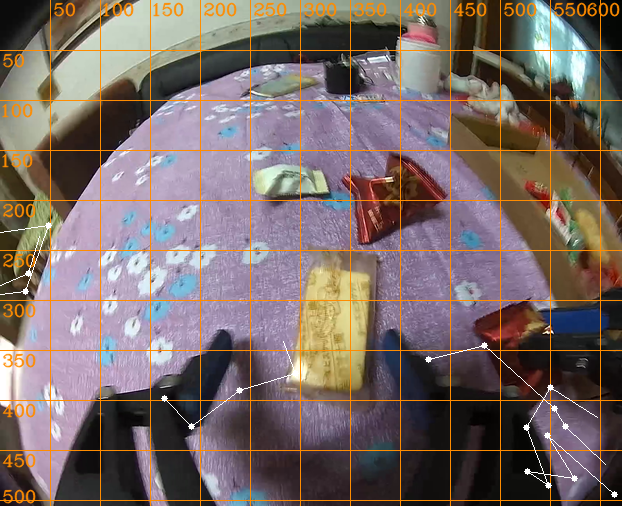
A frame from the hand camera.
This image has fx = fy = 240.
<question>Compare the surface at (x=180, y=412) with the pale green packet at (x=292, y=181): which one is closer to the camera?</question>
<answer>the surface at (x=180, y=412)</answer>
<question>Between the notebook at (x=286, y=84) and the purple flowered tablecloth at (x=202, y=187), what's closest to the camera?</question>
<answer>the purple flowered tablecloth</answer>
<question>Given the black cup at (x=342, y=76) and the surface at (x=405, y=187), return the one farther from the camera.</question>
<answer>the black cup at (x=342, y=76)</answer>
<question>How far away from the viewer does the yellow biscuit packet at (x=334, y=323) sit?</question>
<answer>0.117 meters</answer>
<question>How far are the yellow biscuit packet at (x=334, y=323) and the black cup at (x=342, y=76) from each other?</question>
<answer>0.365 meters</answer>
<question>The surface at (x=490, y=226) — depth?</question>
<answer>0.149 meters</answer>
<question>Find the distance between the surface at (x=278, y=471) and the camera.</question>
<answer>0.084 meters</answer>
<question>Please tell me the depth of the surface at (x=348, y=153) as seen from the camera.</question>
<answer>0.206 meters</answer>
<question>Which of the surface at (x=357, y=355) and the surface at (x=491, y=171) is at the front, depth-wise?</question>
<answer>the surface at (x=357, y=355)</answer>
